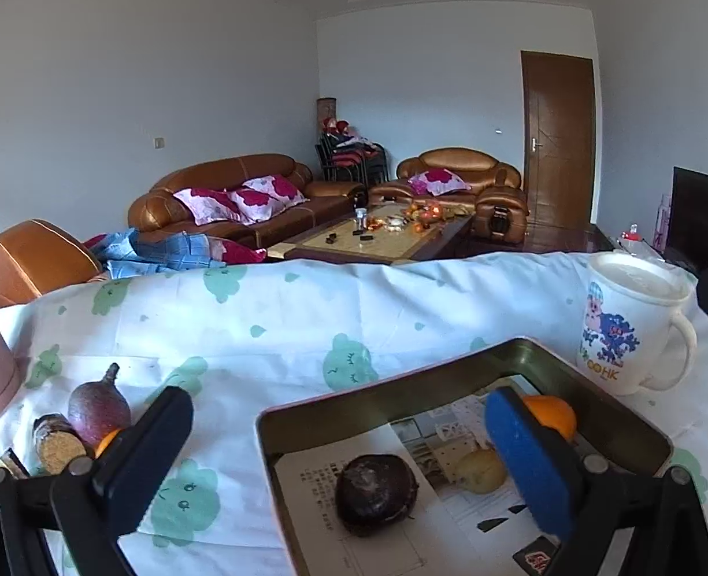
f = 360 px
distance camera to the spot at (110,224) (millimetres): 2137
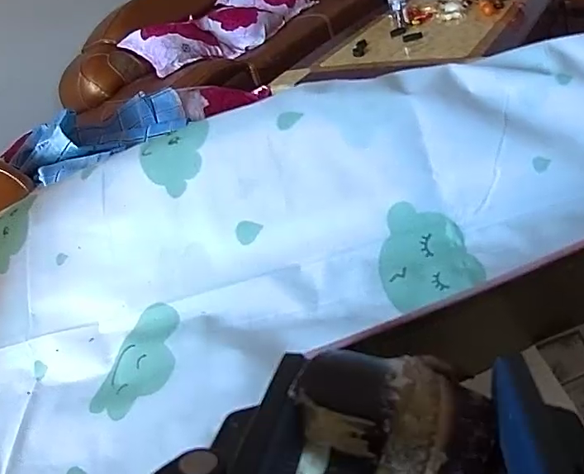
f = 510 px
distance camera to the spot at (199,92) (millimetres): 1523
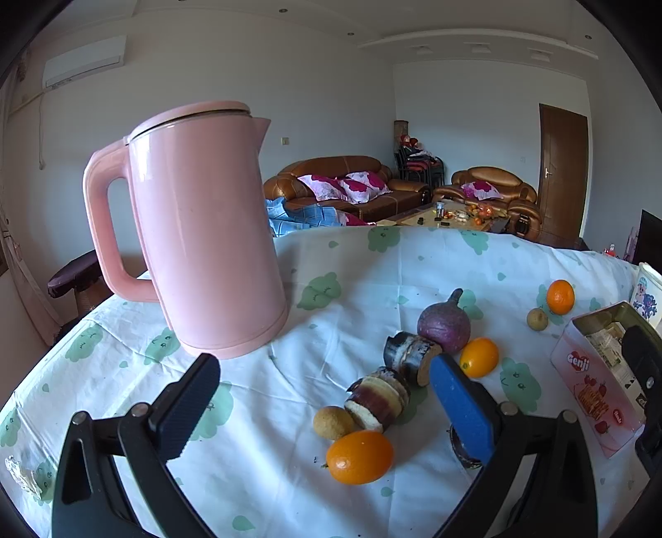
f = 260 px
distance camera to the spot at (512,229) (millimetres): 2447
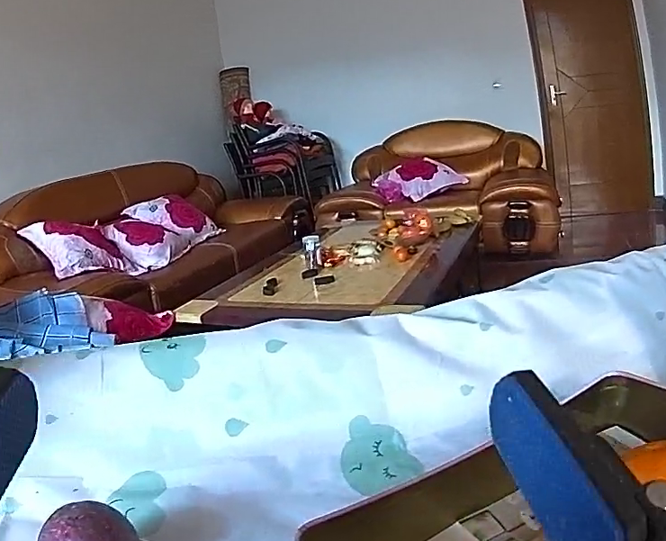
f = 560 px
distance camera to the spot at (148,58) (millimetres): 3667
